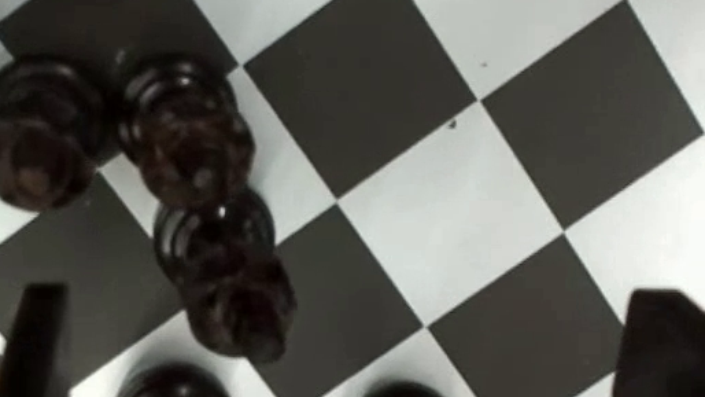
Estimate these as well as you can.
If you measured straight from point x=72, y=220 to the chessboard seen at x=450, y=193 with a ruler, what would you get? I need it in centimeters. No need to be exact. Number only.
9

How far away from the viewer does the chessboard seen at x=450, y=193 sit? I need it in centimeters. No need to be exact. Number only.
25

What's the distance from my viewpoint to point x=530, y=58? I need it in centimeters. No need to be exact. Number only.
24

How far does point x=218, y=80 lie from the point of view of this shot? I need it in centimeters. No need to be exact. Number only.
22

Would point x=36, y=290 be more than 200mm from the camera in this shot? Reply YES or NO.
NO

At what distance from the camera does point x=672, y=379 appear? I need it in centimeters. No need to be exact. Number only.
16

